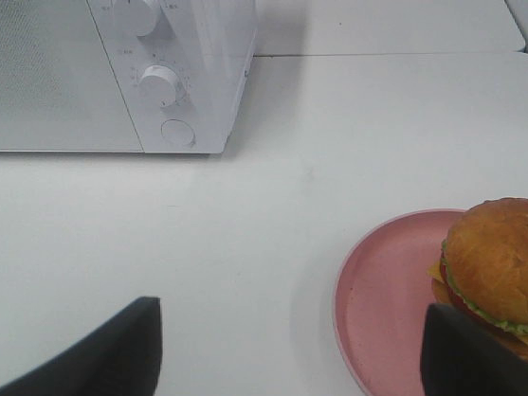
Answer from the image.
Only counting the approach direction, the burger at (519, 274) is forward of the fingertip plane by 0.15 m.
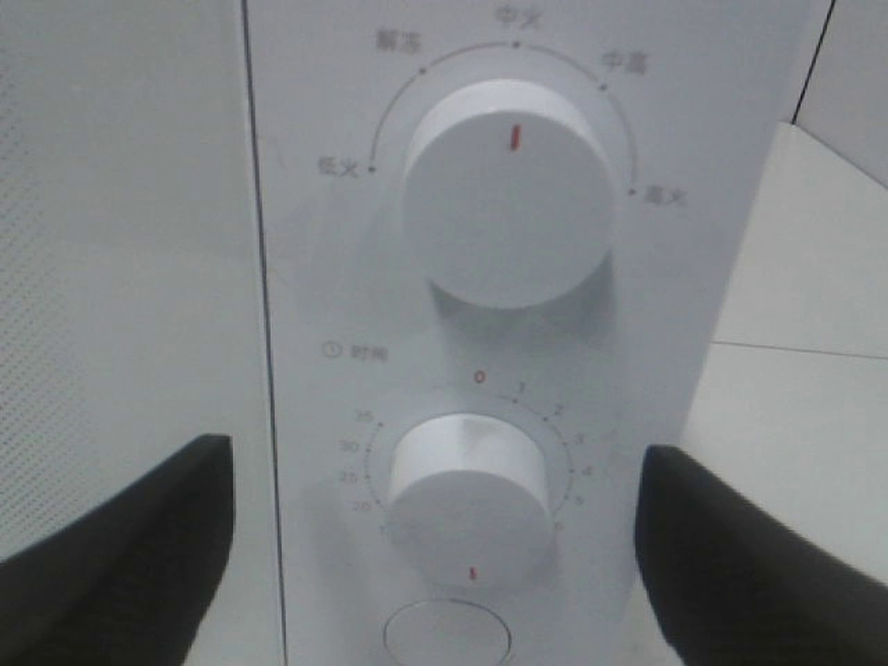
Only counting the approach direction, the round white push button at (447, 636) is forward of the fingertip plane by 0.05 m.
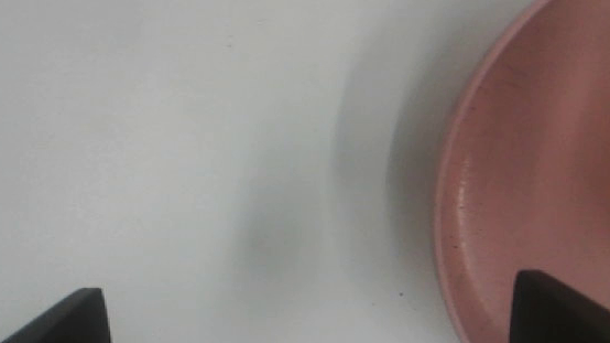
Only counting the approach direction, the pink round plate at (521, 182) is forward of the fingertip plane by 0.11 m.
